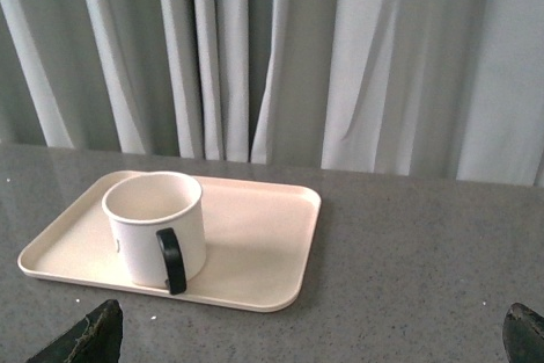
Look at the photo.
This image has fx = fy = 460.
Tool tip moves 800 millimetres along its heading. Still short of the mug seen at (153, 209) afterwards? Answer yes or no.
No
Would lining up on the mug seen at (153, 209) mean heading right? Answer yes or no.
No
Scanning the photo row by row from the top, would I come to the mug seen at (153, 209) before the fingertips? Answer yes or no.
Yes
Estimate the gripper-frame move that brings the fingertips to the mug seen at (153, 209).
Left: 141 millimetres, down: 175 millimetres, forward: 353 millimetres
